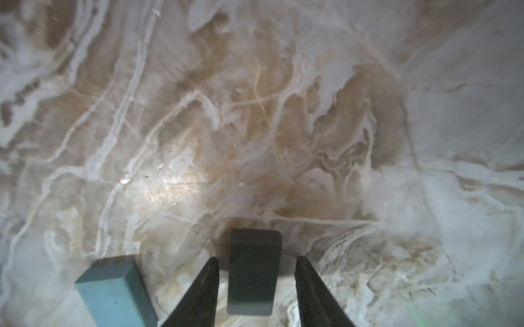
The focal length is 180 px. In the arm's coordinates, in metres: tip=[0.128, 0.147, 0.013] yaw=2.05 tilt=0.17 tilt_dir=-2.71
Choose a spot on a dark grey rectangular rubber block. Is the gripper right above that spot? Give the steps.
Dark grey rectangular rubber block: pixel (255, 244)
Where the gripper would land: (259, 267)
Error right in the image ≈ -0.002 m
Error up in the image ≈ 0.016 m
Image right, in the arm's axes = (cos(yaw), sin(yaw)) = (cos(2.05), sin(2.05)) = (-0.461, 0.887)
Image up, in the arm's axes = (-sin(yaw), cos(yaw)) = (-0.887, -0.461)
Move = error right · image right + error up · image up = -0.002 · (-0.461, 0.887) + 0.016 · (-0.887, -0.461) = (-0.013, -0.009) m
Target = tip + move = (0.128, 0.147) + (-0.013, -0.009) = (0.115, 0.138) m
Length of the move = √((-0.013)² + (-0.009)²) = 0.016 m
Lined up (within 0.02 m)? 0.016 < 0.02, so yes
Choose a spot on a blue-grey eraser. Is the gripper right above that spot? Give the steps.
Blue-grey eraser: pixel (110, 285)
Where the gripper would land: (259, 267)
Error right in the image ≈ -0.073 m
Error up in the image ≈ -0.003 m
Image right, in the arm's axes = (cos(yaw), sin(yaw)) = (cos(2.05), sin(2.05)) = (-0.461, 0.887)
Image up, in the arm's axes = (-sin(yaw), cos(yaw)) = (-0.887, -0.461)
Move = error right · image right + error up · image up = -0.073 · (-0.461, 0.887) + (-0.003) · (-0.887, -0.461) = (0.036, -0.063) m
Target = tip + move = (0.128, 0.147) + (0.036, -0.063) = (0.164, 0.084) m
Length of the move = √(0.036² + (-0.063)²) = 0.073 m
Lined up (within 0.02 m)? 0.073 ≥ 0.02, so no
